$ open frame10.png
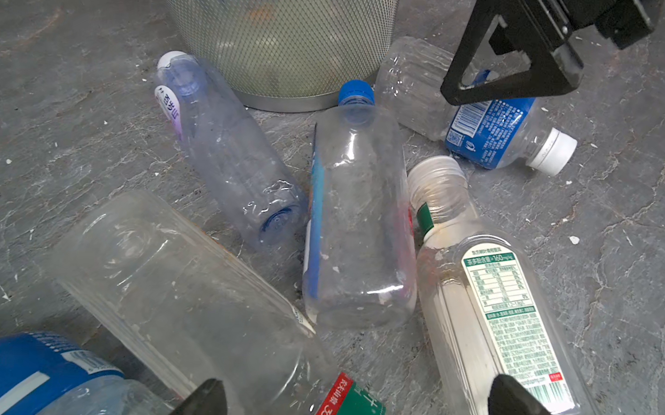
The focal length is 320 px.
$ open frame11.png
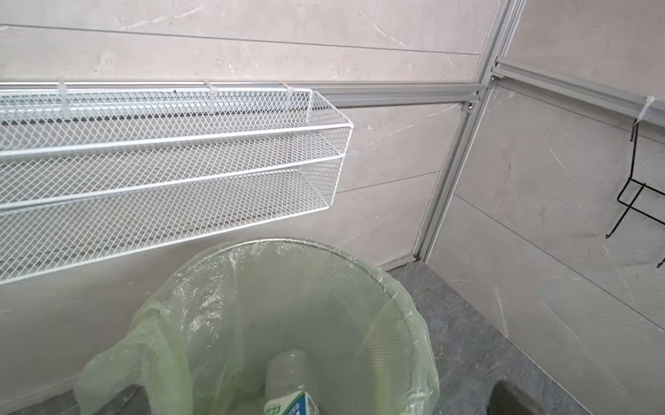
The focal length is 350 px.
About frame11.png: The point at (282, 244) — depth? 44.5 centimetres.
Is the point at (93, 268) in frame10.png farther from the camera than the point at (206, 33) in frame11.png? No.
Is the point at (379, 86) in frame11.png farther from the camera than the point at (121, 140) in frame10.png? Yes.
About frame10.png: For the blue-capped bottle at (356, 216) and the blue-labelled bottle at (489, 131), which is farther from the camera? The blue-labelled bottle.
